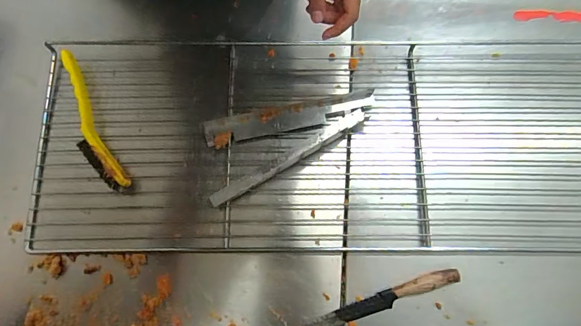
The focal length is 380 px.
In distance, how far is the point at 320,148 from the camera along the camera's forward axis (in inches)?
21.29

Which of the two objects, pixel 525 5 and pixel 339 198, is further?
pixel 525 5

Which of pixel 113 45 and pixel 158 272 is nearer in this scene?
pixel 158 272

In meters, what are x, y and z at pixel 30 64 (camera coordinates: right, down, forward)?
(-0.373, -0.142, 0.554)

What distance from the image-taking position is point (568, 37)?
0.575m

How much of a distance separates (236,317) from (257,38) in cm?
40.3

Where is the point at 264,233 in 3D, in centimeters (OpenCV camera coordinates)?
(-3.5, 9.7, 52.2)

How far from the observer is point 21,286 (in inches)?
19.80

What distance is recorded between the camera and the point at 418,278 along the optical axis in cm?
48.9

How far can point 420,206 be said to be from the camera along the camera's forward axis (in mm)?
524

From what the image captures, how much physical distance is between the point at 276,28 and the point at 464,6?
0.298 meters

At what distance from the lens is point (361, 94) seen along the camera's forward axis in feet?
1.840

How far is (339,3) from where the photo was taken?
18.83 inches

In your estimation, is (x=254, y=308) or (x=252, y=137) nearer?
(x=254, y=308)

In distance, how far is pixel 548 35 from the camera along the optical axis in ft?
1.913

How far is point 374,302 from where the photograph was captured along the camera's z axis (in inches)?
19.31

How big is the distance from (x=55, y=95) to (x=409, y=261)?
0.563 m

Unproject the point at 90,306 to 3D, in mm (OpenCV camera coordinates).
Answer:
(-259, 187, 502)

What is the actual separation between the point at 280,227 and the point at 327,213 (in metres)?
0.067

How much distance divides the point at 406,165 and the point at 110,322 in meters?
0.449

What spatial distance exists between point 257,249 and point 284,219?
5.4cm
